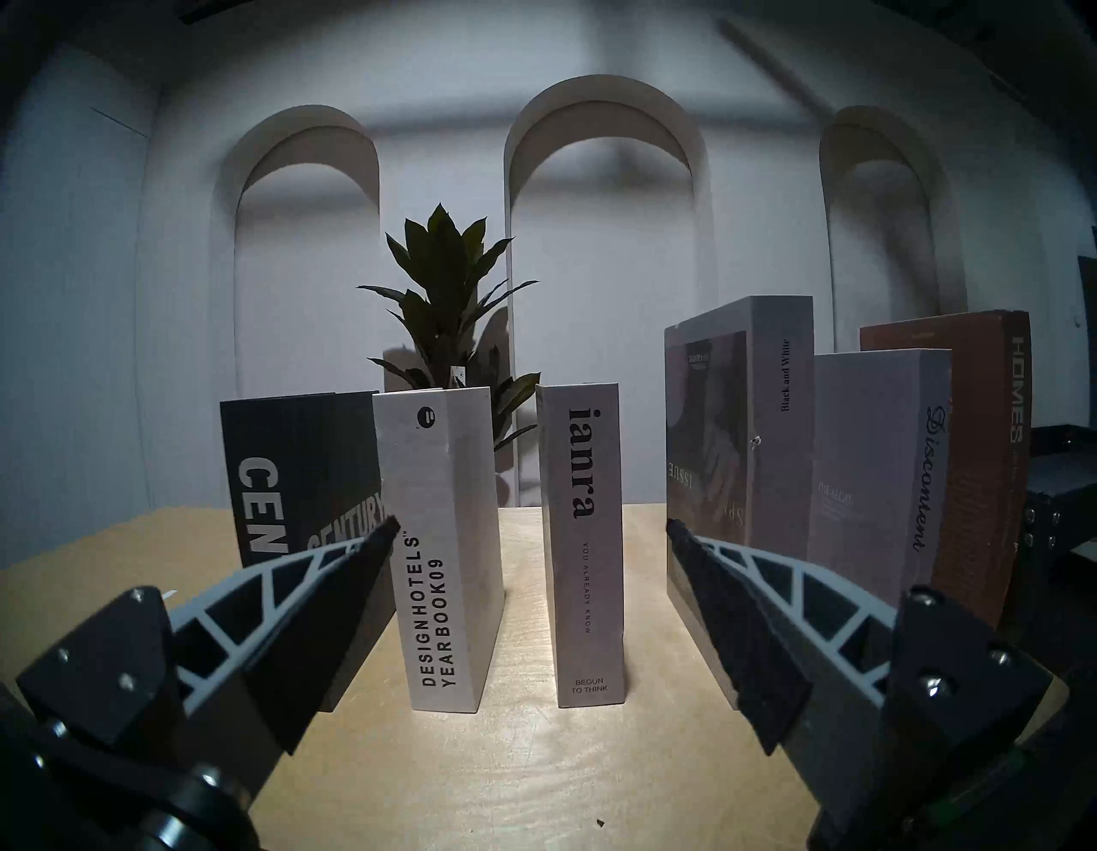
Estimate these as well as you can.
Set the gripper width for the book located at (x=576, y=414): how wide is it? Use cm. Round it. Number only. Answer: 5
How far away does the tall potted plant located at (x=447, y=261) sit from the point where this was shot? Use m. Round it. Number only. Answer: 1.26
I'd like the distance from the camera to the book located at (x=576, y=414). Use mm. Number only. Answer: 252
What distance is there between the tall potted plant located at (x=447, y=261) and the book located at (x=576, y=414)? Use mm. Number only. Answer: 1161
